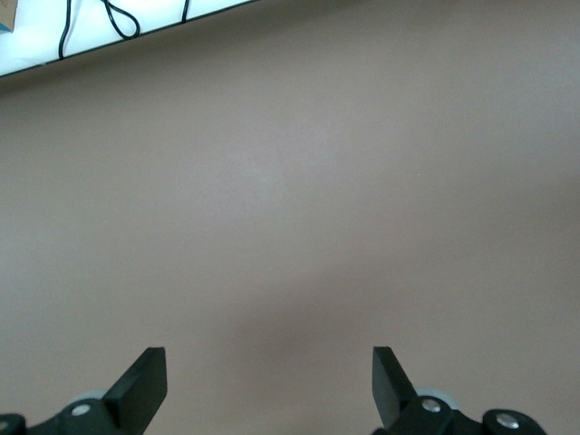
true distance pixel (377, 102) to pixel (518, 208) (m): 0.309
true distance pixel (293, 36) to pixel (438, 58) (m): 0.254
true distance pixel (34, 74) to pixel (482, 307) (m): 0.880
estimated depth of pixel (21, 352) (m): 0.612
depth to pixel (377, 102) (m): 0.605
